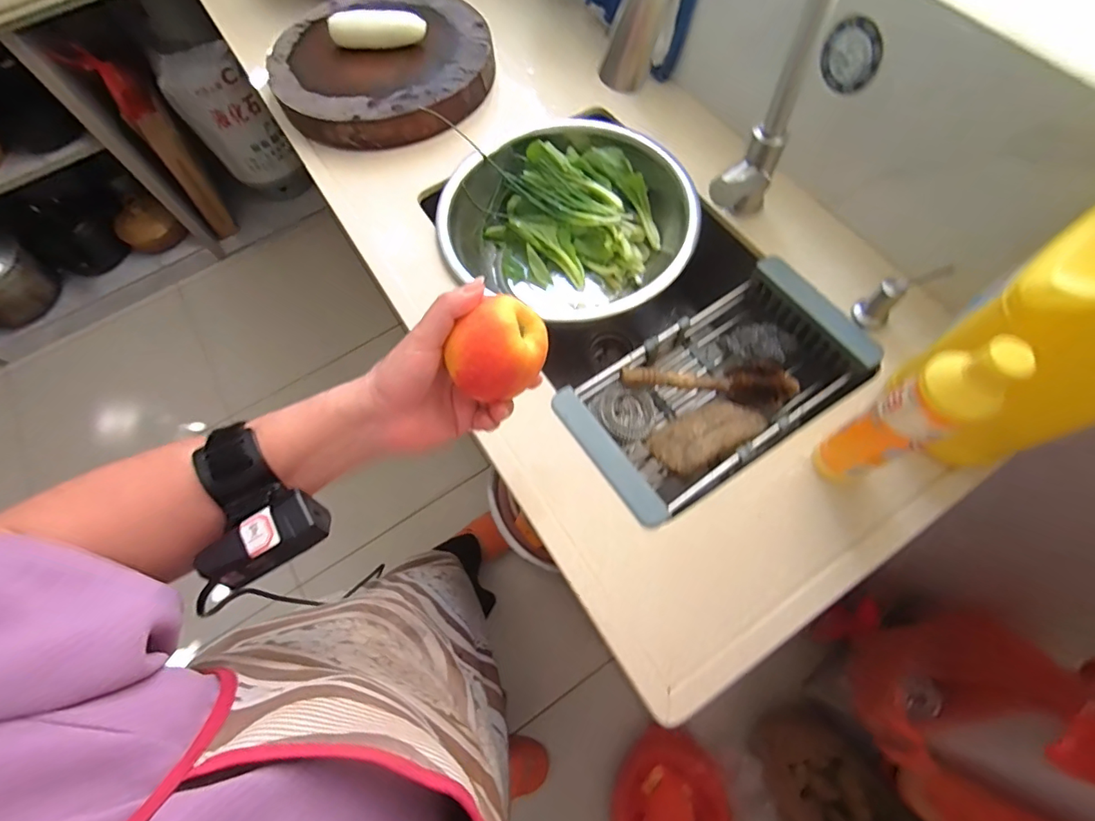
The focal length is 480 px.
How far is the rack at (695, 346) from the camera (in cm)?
62.7
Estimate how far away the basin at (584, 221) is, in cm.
75.3
